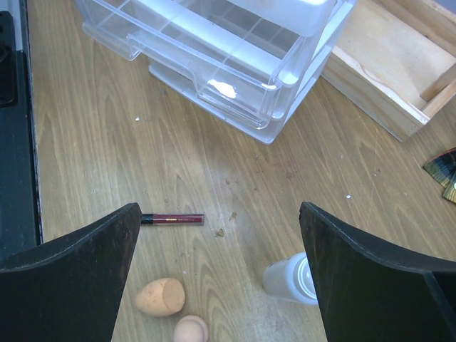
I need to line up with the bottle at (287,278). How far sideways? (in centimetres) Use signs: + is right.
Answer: 5.4
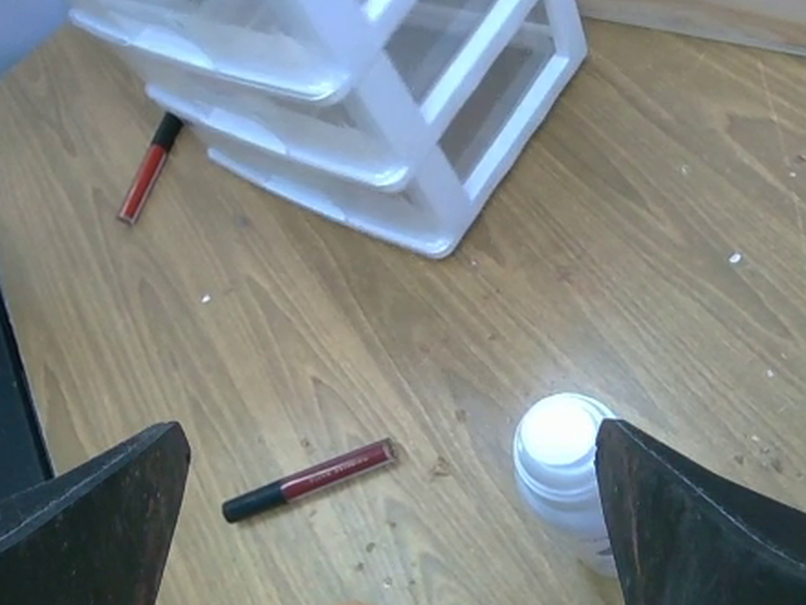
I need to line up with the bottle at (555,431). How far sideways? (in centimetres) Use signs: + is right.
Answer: 4.6
